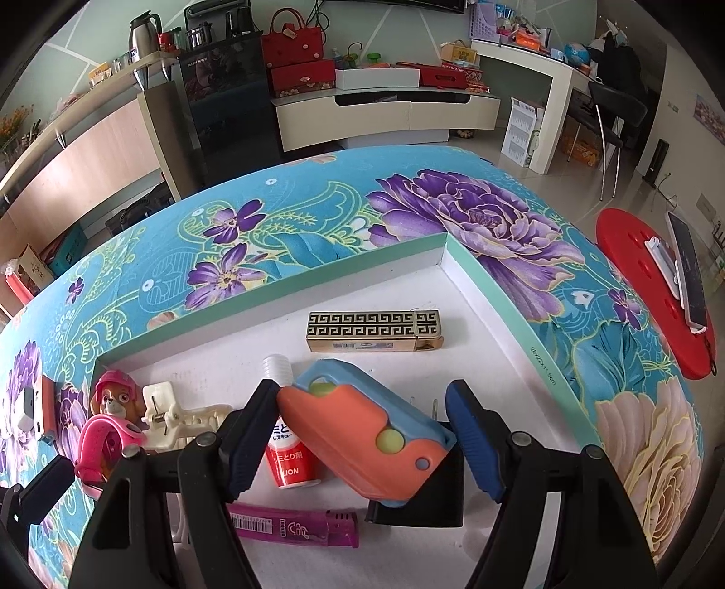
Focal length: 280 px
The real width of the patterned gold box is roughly 2.4 centimeters.
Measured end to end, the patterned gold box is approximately 8.0 centimeters.
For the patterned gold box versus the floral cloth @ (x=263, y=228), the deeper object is the floral cloth.
